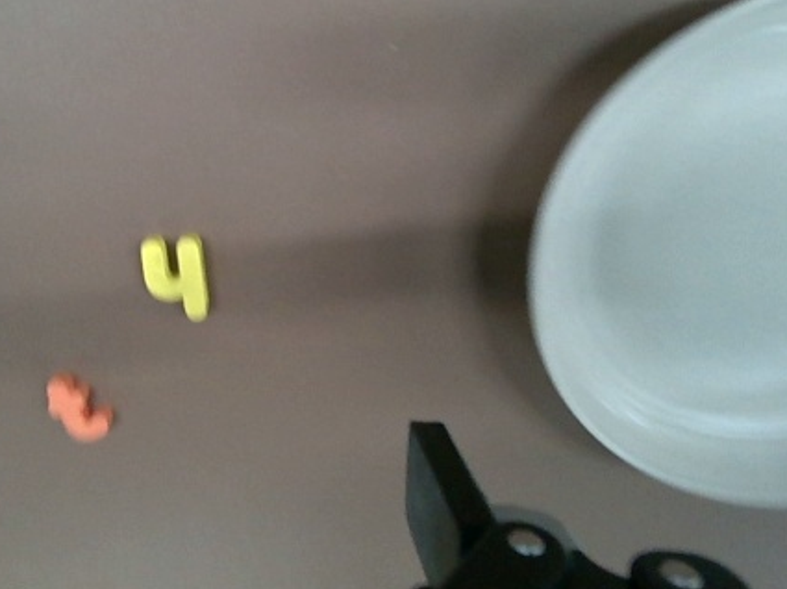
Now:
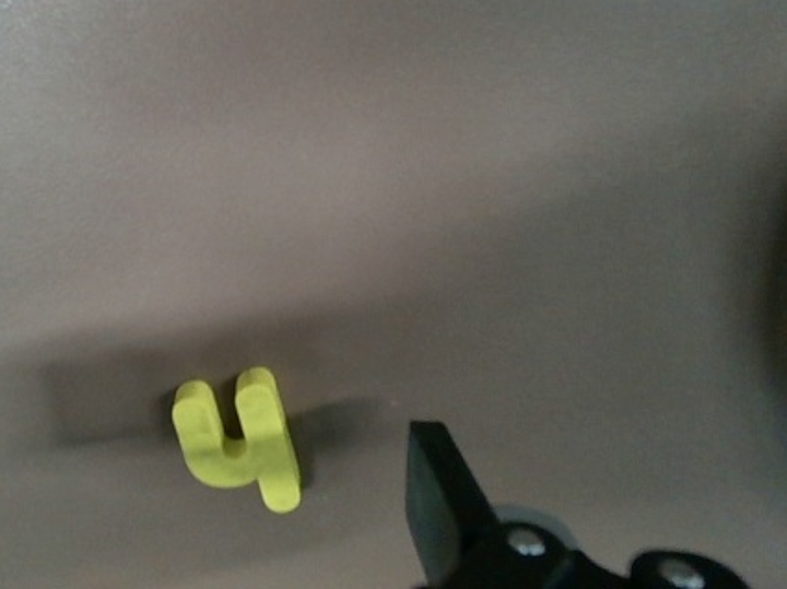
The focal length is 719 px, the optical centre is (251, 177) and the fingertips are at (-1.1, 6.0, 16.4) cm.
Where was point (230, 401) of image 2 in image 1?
[174, 249]
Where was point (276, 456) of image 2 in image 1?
[196, 287]
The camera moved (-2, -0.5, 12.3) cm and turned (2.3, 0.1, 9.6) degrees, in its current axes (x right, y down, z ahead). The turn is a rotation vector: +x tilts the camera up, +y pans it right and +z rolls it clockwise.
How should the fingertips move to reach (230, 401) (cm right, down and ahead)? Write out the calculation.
Match in image 1: (174, 249)
Lens distortion: small
With the camera's turn undone = (174, 249) rotated by (-2.3, -0.1, -9.6) degrees = (188, 290)
Parallax in y = 290 - 401 = -111 px
Pixels from centre = 290 - 177 = 113 px
Depth = (focal length × move down - pixels from centre × move ahead) / parallax = (719 × (-0.5) - 113 × 12.3) / (-111) = (-359.5 - 1389.9) / (-111) = -1749.4 / (-111) = 15.8 cm
Right of the camera = (x - centre x) × depth / focal length = (230 - 251) × 15.8 / 719 = -0.5 cm
Down from the camera = (y - centre y) × depth / focal length = (401 - 177) × 15.8 / 719 = 4.9 cm
Offset = (right, down, depth) - fingertips = (-0.5, 4.9, 15.8) - (-1.1, 6.0, 16.4) = (0.6, -1.1, -0.6) cm
Would closing now pinch that exact spot? maybe
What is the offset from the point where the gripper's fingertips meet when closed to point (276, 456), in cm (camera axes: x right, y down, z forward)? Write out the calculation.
Match in image 1: (196, 287)
Lens distortion: small
With the camera's turn undone = (196, 287) rotated by (-2.3, -0.1, -9.6) degrees = (216, 324)
Parallax in y = 324 - 456 = -132 px
Pixels from centre = 324 - 177 = 147 px
Depth = (focal length × move down - pixels from centre × move ahead) / parallax = (719 × (-0.5) - 147 × 12.3) / (-132) = (-359.5 - 1808.1) / (-132) = -2167.6 / (-132) = 16.4 cm
Right of the camera = (x - centre x) × depth / focal length = (276 - 251) × 16.4 / 719 = 0.6 cm
Down from the camera = (y - centre y) × depth / focal length = (456 - 177) × 16.4 / 719 = 6.4 cm
Offset = (right, down, depth) - fingertips = (0.6, 6.4, 16.4) - (-1.1, 6.0, 16.4) = (1.7, 0.4, 0.0) cm
Would closing now pinch that exact spot? yes
